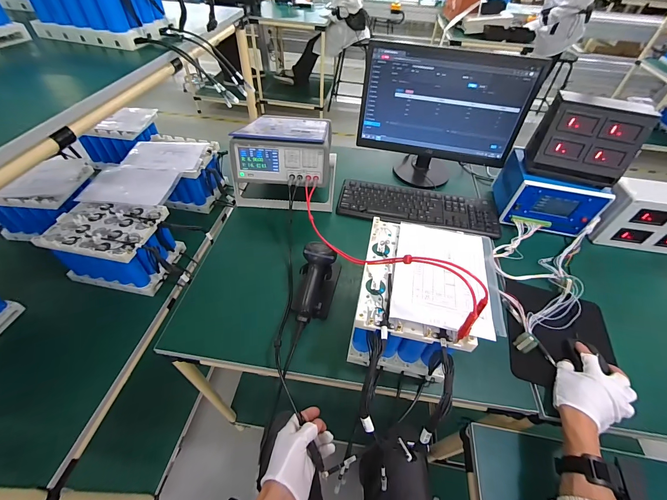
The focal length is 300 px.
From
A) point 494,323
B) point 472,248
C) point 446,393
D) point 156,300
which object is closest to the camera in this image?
point 446,393

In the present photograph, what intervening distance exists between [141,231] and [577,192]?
105.5 cm

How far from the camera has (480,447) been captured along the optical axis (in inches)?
21.11

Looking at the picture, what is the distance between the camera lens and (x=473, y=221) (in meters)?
0.802

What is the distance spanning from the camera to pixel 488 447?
53.5 cm

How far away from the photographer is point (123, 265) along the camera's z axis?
0.697m

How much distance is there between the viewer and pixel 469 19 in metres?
2.109

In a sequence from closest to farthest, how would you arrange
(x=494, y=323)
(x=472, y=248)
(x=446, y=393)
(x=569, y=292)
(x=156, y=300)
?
(x=446, y=393)
(x=494, y=323)
(x=472, y=248)
(x=569, y=292)
(x=156, y=300)

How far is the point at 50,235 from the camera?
69.3cm

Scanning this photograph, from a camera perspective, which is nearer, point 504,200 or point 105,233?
point 105,233

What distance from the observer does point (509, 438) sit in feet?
1.788

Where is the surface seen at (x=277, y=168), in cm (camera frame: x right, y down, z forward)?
(-13.7, -20.0, 72.3)

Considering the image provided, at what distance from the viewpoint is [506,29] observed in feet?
6.730

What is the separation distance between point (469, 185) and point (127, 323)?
51.89 inches

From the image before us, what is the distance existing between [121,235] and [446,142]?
90.0cm

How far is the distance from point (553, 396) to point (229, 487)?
42.06 inches

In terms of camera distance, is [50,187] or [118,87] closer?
[118,87]

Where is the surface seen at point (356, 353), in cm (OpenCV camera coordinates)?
(4.2, 19.0, 54.1)

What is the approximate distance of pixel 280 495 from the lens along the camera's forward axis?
381mm

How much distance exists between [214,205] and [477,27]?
90.18 inches

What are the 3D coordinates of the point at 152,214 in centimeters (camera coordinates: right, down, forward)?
(-46.8, -9.1, 76.4)

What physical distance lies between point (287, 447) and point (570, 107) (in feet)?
2.803

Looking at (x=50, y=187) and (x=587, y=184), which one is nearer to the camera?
(x=587, y=184)
